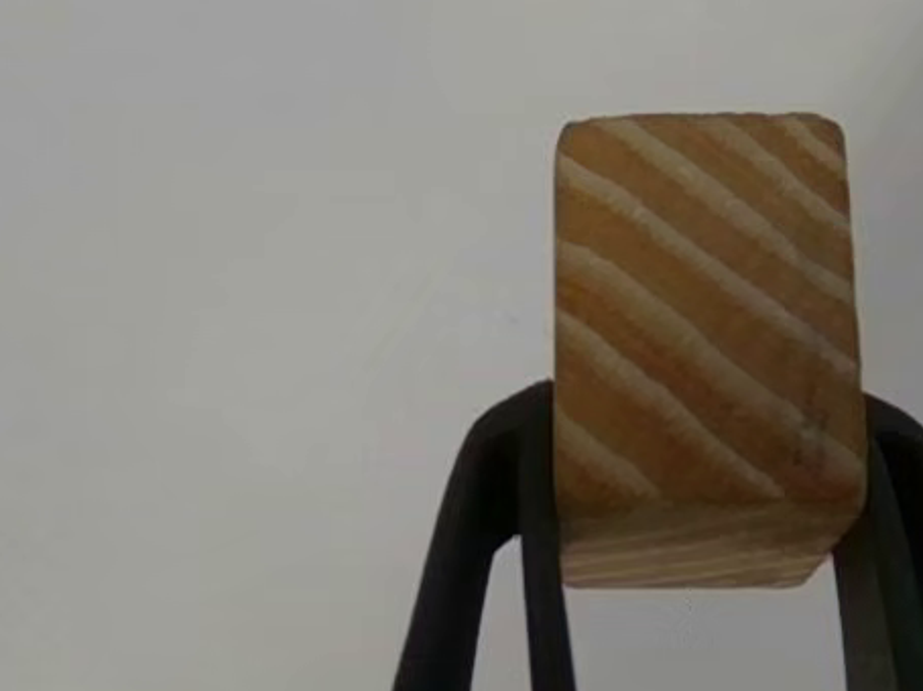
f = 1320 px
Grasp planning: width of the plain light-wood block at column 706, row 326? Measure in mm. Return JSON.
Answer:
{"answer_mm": 26}
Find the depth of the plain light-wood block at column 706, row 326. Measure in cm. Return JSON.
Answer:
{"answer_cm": 11.1}
